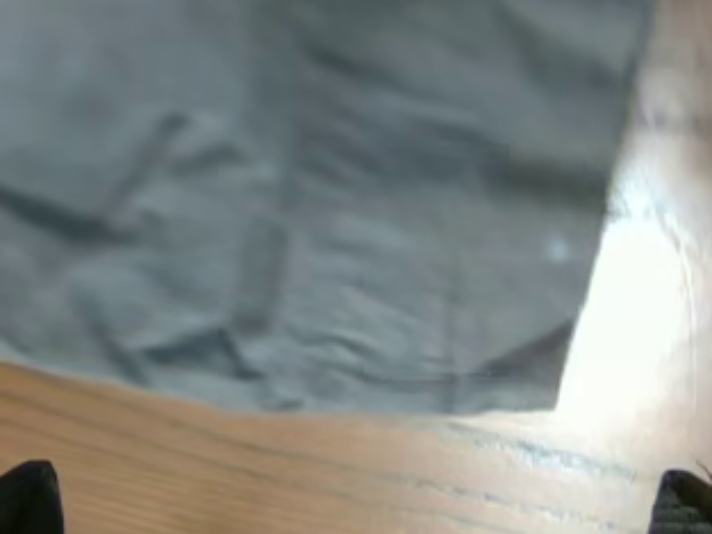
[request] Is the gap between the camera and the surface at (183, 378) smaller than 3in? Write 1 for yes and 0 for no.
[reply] 0
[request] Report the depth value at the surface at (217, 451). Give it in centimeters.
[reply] It's roughly 20cm from the lens.
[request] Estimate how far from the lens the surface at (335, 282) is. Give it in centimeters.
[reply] 15cm, roughly.
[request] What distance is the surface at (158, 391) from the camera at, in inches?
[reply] It's about 8in away.
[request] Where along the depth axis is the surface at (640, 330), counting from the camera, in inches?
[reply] Somewhere near 5in.
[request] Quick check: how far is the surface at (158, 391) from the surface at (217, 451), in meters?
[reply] ~0.02m
